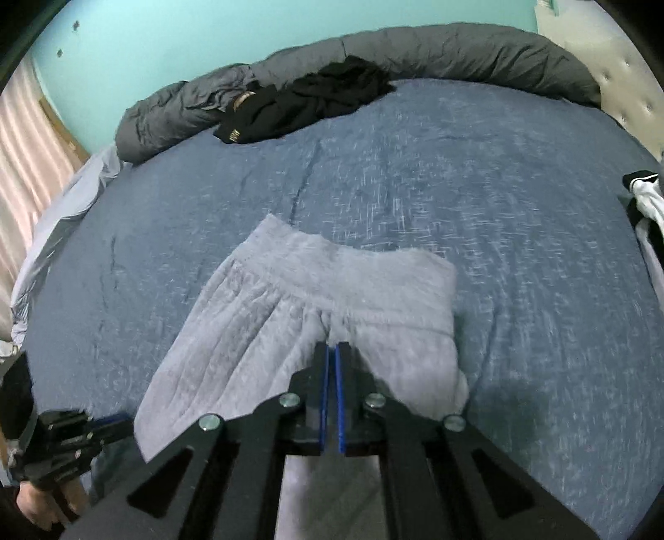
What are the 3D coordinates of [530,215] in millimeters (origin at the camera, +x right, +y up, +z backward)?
(212, 74, -203)

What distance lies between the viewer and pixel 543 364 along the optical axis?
5.24 inches

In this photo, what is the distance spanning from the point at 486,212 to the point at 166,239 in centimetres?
43.1

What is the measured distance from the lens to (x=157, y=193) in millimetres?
468

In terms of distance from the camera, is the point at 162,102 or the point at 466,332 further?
the point at 162,102

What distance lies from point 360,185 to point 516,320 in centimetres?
22.2

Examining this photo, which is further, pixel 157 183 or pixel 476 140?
pixel 157 183

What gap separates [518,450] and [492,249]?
0.169 meters

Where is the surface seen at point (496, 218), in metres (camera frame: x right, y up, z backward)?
(0.166, 0.067, -0.213)

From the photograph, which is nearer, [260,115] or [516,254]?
[516,254]

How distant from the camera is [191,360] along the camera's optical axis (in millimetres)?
142

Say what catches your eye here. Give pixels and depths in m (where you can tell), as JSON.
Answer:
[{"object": "pants", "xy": [249, 353], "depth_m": 0.142}, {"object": "pink curtain", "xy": [25, 146]}]

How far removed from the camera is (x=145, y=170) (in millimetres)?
651

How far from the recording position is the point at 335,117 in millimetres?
446

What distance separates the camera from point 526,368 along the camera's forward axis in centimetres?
13.7

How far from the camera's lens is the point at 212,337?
0.479 feet

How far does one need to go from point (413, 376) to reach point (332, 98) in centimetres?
54.6

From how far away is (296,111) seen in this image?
439 mm
